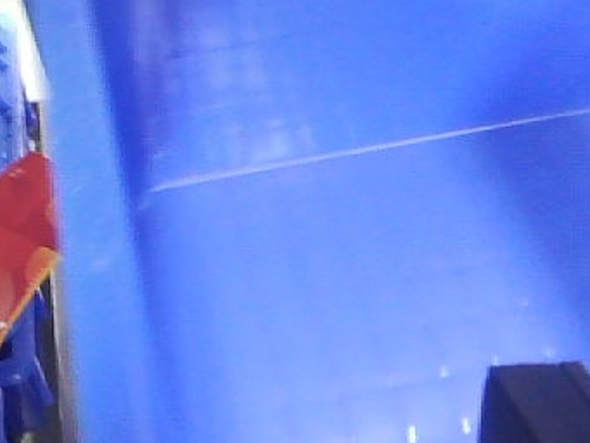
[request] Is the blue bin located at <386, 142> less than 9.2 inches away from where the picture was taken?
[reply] no
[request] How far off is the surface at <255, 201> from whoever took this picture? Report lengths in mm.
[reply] 409 millimetres
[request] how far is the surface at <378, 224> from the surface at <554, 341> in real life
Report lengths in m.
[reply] 0.087 metres
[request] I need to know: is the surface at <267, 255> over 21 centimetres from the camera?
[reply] yes
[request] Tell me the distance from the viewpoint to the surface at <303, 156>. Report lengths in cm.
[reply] 41.1 centimetres
